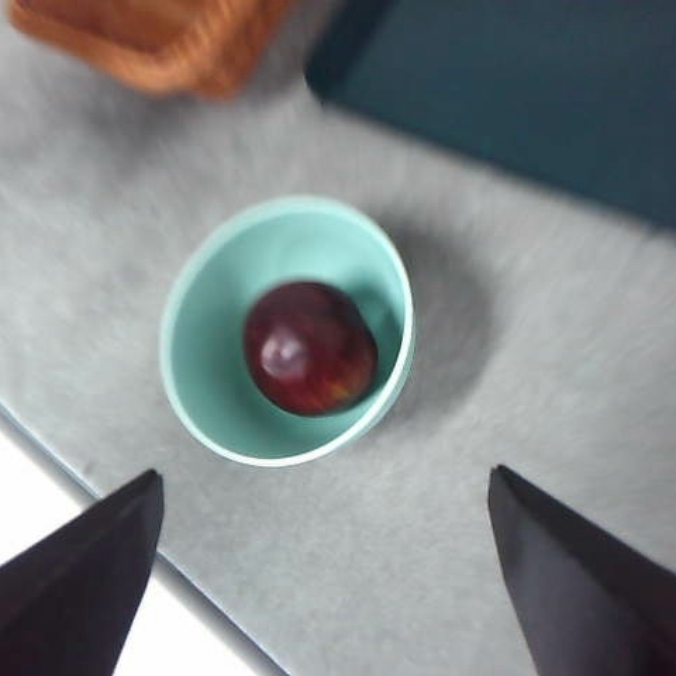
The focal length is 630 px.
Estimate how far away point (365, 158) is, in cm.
34.7
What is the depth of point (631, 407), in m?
0.263
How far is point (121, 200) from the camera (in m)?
0.409
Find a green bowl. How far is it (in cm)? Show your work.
Position in the image: (290, 238)
Opposite edges: (286, 197), (286, 465)
Size in pixels = 465 − 197 = 268 px
Physical size ≈ 12.7 cm
Depth = focal length × physical size ÷ size in pixels = 630 × 12.7 ÷ 268 = 29.9 cm
